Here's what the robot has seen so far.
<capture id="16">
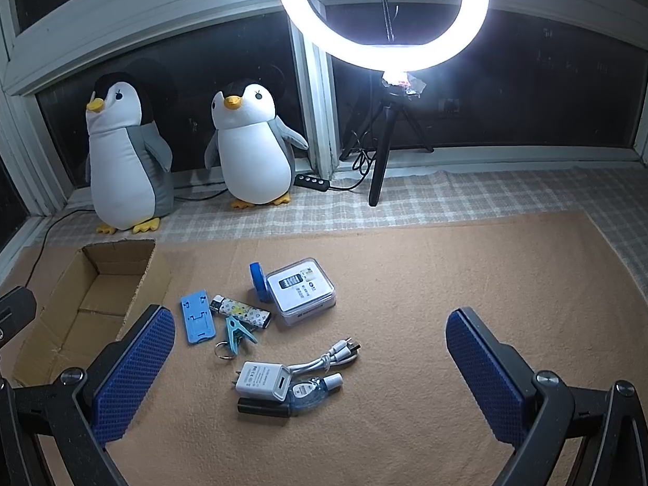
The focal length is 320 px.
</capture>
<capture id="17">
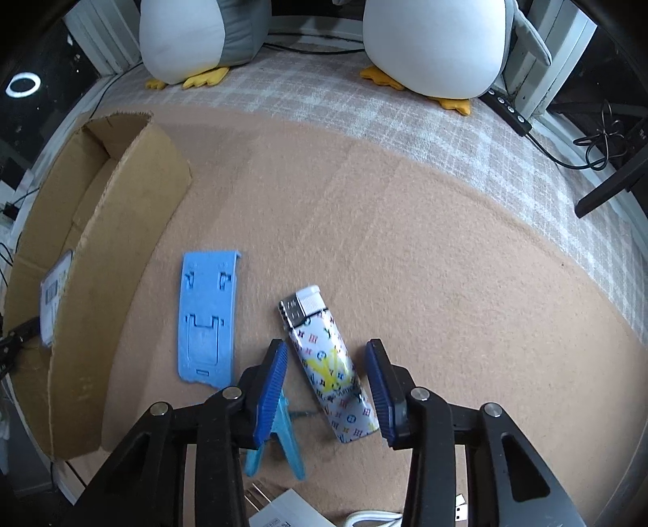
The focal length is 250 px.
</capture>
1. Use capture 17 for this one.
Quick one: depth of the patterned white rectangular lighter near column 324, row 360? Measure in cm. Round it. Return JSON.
{"estimate_cm": 12}
